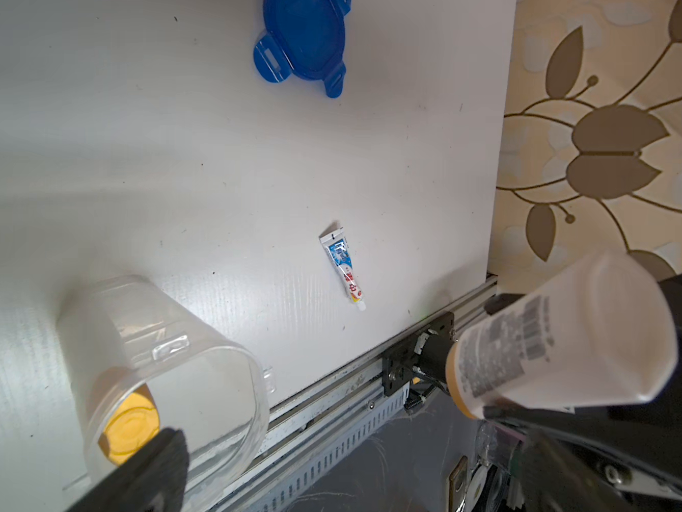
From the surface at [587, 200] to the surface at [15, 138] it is 76.3 cm.
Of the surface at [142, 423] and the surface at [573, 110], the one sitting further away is the surface at [573, 110].
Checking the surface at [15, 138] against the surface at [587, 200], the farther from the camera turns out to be the surface at [587, 200].
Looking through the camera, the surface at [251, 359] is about 17.7 cm away.
